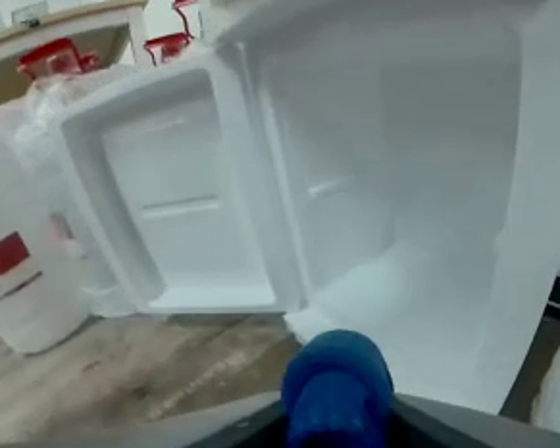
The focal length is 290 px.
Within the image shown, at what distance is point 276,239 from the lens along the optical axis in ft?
1.197

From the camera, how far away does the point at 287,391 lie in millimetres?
92

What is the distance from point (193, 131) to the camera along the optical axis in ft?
1.183

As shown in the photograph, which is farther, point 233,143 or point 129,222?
point 129,222

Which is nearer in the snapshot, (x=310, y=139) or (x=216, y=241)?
(x=310, y=139)

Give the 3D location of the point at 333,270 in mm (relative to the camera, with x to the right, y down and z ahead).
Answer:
(73, 63, 391)

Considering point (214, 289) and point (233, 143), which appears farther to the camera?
point (214, 289)

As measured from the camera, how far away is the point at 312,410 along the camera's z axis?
0.247ft

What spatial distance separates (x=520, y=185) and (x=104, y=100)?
42.7cm

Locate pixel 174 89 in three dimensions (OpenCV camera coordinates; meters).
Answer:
(-0.125, -0.154, 0.328)

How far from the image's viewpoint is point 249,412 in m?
0.085

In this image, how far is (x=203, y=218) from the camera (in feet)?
1.363

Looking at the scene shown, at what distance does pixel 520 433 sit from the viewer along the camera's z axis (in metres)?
0.049

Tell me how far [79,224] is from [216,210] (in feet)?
0.898

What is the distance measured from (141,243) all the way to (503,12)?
51.2 centimetres

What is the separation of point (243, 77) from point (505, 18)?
0.244 metres

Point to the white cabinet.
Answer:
(407, 147)

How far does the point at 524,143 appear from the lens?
0.384ft
